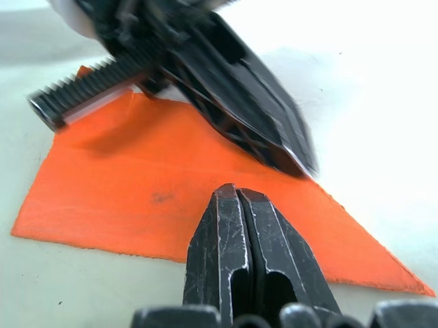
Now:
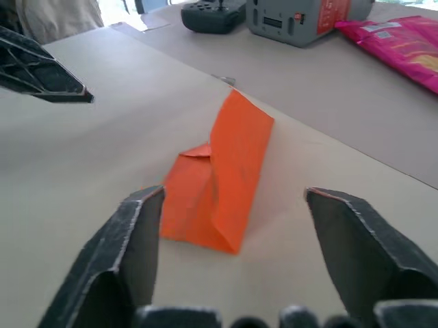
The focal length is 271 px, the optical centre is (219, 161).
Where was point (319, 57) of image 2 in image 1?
out of view
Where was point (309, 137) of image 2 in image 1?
out of view
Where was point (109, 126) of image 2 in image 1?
out of view
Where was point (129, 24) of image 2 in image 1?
out of view
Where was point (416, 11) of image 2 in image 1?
out of view
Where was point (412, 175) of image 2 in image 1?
out of view
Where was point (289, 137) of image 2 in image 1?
out of view
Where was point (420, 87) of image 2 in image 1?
out of view
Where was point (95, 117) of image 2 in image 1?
out of view
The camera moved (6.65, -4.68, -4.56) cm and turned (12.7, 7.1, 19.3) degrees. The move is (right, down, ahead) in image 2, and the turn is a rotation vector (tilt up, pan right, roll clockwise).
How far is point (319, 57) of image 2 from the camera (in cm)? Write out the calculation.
Same point in image 1: out of view, so can't triangulate
Estimated depth ≈ 38.5 cm
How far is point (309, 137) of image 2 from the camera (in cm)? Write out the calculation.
Same point in image 1: out of view, so can't triangulate
Estimated depth ≈ 25.7 cm
